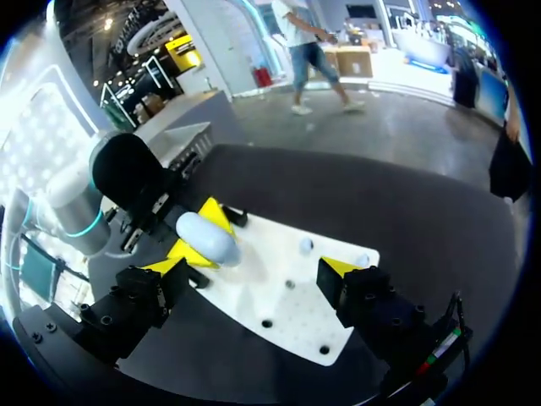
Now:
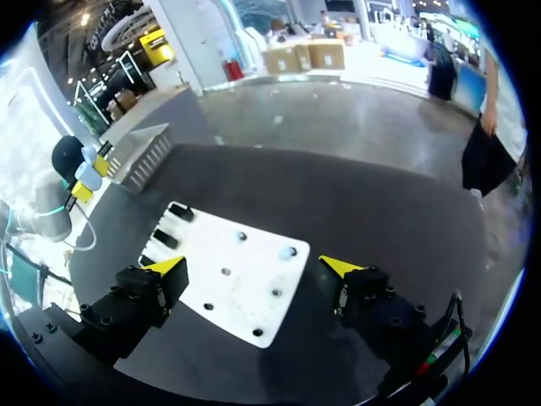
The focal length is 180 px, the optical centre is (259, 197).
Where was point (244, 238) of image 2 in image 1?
[308, 241]
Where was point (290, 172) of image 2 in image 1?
[348, 175]
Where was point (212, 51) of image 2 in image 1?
[240, 57]
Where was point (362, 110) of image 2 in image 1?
[391, 118]
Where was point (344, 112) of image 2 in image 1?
[375, 120]
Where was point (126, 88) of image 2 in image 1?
[153, 92]
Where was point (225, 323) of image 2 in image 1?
[283, 335]
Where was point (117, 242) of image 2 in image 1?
[149, 242]
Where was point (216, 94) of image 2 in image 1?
[246, 100]
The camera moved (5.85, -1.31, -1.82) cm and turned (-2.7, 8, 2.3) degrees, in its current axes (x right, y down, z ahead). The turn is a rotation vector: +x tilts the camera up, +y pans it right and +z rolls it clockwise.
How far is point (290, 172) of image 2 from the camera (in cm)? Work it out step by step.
In image 1: (348, 175)
Lens distortion: too large to triangulate
Estimated depth ≈ 32.6 cm
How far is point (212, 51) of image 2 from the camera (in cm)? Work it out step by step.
In image 1: (240, 57)
Lens distortion: too large to triangulate
Estimated depth ≈ 230.5 cm
